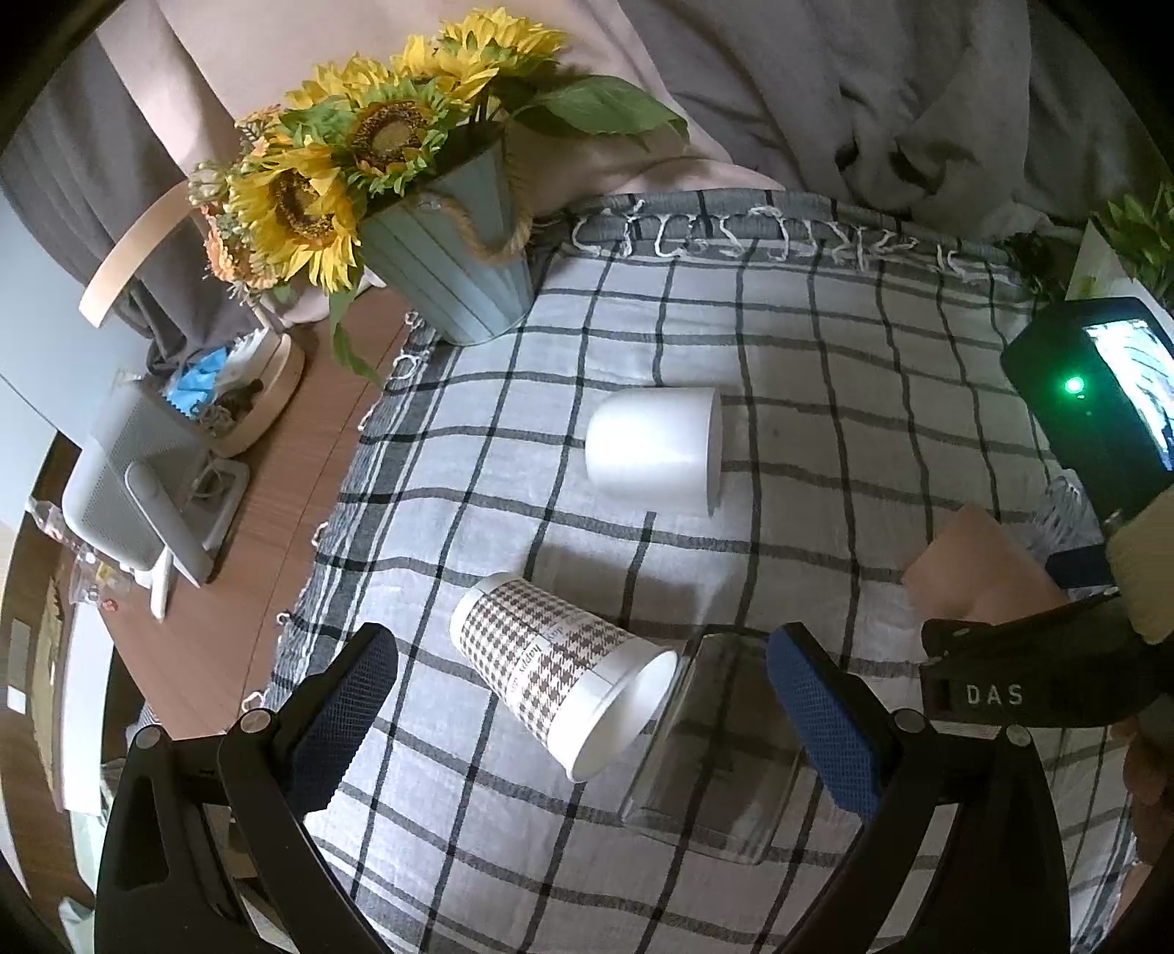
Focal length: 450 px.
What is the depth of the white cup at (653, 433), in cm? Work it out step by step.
Real size ≈ 6.3 cm
Edge pixels: (653, 387), (653, 511)
Size in pixels = 511 - 387 = 124 px
Depth = focal length × real size / size in pixels = 450 × 6.3 / 124 = 22.9 cm
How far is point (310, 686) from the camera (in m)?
0.076
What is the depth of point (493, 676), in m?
0.189
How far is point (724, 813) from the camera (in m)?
0.176
